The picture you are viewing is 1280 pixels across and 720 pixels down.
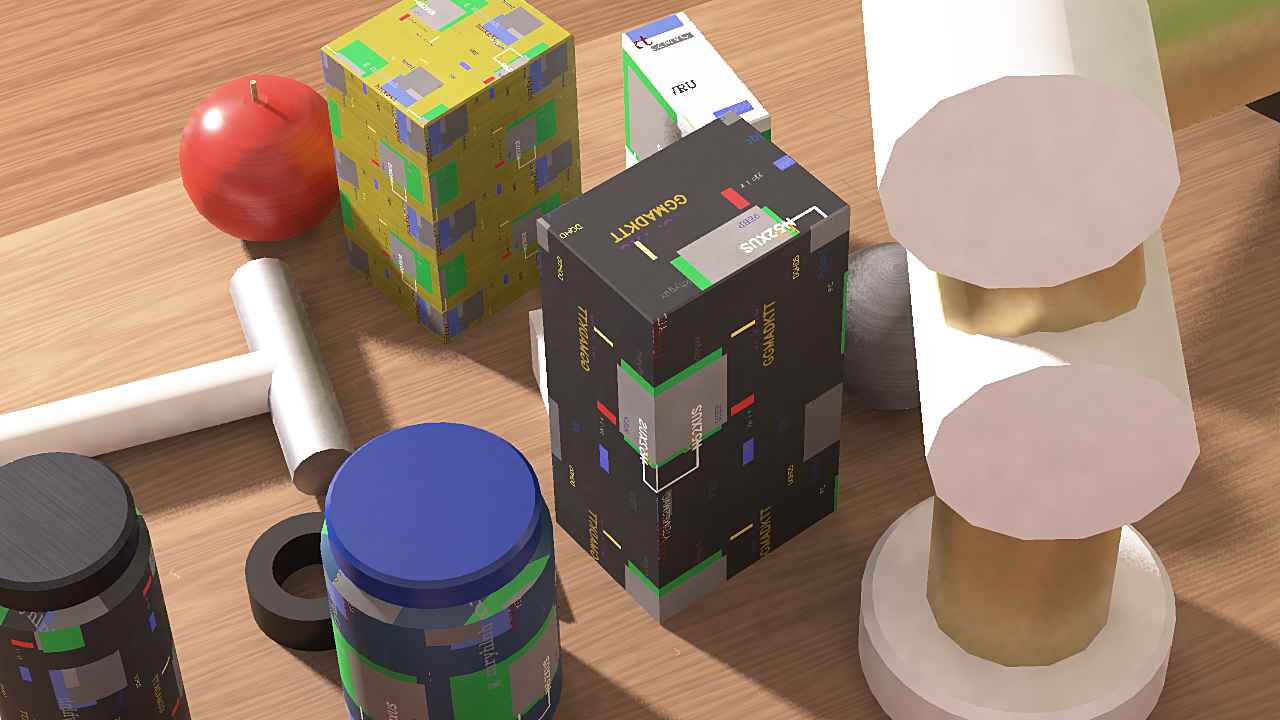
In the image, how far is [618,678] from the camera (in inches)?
42.88

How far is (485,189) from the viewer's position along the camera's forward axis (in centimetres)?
116.4

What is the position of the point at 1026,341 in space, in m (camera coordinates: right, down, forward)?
(0.121, -0.006, 0.917)

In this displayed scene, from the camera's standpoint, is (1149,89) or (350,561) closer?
(1149,89)

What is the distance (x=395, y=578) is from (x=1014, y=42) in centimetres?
29.3

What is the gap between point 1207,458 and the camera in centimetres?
115.6

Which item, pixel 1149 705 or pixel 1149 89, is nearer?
pixel 1149 89

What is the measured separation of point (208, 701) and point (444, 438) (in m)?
0.149

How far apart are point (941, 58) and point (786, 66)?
19.04 inches

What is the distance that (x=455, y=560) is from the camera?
0.987 m

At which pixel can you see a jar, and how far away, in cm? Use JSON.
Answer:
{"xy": [442, 579], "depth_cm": 98.1}

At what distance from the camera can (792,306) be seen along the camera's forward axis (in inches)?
40.68

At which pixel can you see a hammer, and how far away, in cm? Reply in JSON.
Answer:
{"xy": [213, 393], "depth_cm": 116.0}

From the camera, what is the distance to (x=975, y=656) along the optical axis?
104.9 cm

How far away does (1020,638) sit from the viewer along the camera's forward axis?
1.033 m

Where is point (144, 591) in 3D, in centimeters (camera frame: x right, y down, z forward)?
(-16.3, 7.6, 96.5)

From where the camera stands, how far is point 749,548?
111.5 centimetres

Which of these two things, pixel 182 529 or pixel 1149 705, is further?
pixel 182 529

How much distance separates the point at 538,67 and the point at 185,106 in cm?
135.2
